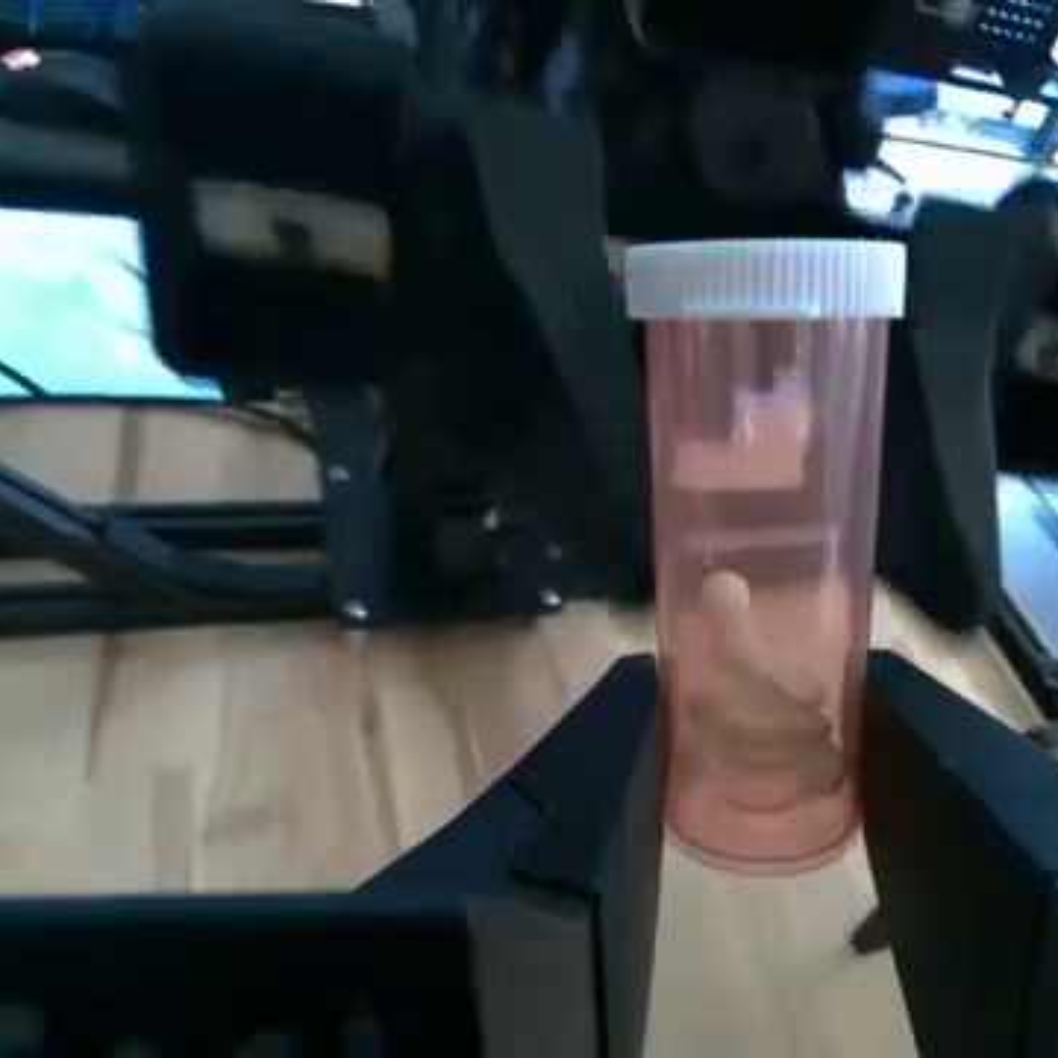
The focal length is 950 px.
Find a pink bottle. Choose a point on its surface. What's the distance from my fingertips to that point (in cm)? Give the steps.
Where the fingertips would meet: pixel (764, 695), depth ≈ 10.9 cm
Pink bottle: pixel (768, 310), depth ≈ 8.3 cm
Forward = object depth − fingertip depth = 8.3 − 10.9 = -2.6 cm
Right of the fingertips ≈ -0.2 cm
Down from the fingertips ≈ -3.8 cm
Straight-line distance = √(forward² + right² + down²) = √((-2.6)² + (-0.2)² + (-3.8)²) = 4.6 cm
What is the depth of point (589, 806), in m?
0.070
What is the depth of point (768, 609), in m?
0.091
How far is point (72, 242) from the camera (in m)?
0.679
